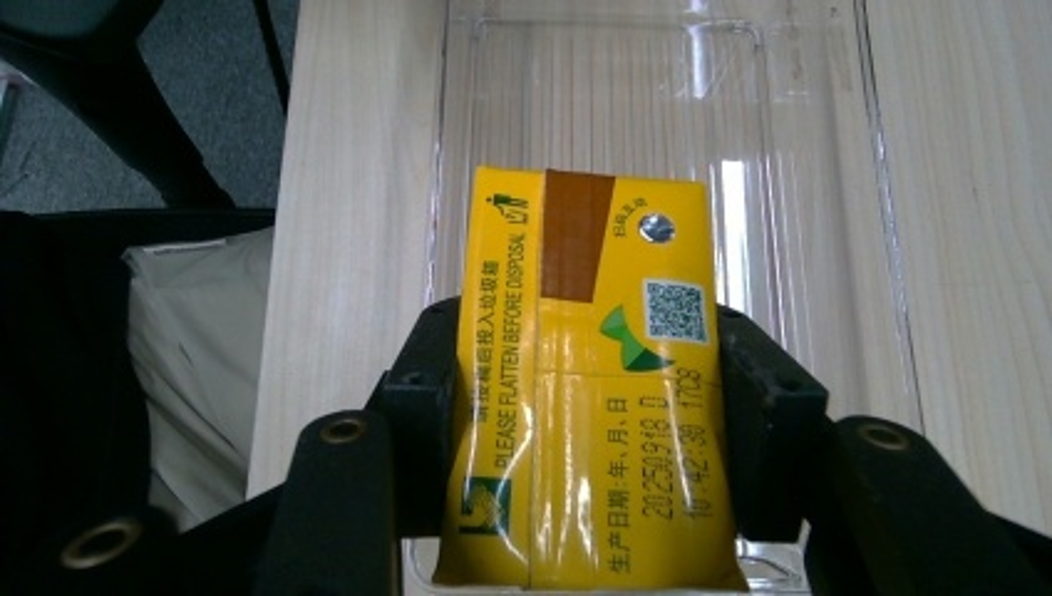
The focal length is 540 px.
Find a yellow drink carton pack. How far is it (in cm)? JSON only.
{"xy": [589, 500], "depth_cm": 7.7}
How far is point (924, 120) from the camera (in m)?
0.273
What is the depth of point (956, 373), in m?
0.245
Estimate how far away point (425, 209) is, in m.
0.262
